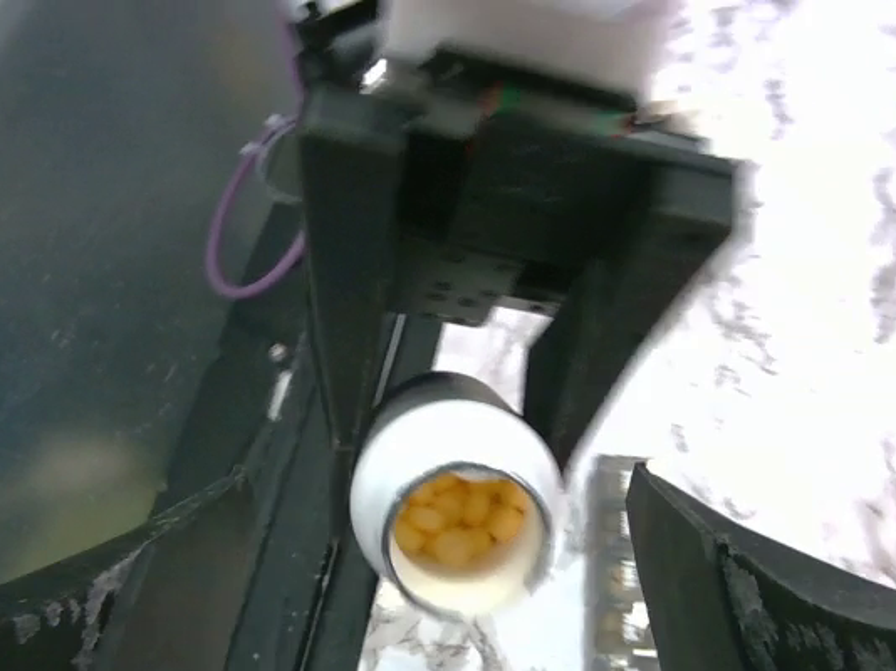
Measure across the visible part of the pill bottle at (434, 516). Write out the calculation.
True size: about 4.7 cm
Edge pixels: (378, 573), (527, 425)
Size in pixels = sqrt((527 - 378)^2 + (573 - 425)^2) = 210 px
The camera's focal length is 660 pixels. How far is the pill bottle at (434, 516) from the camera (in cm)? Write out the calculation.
Distance = focal length * true size / size in pixels = 660 * 4.7 / 210 = 14.8 cm
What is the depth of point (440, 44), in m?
0.132
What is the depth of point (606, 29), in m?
0.127
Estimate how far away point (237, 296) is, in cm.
47.7
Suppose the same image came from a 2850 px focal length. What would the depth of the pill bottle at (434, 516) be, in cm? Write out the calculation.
Distance = focal length * true size / size in pixels = 2850 * 4.7 / 210 = 63.8 cm
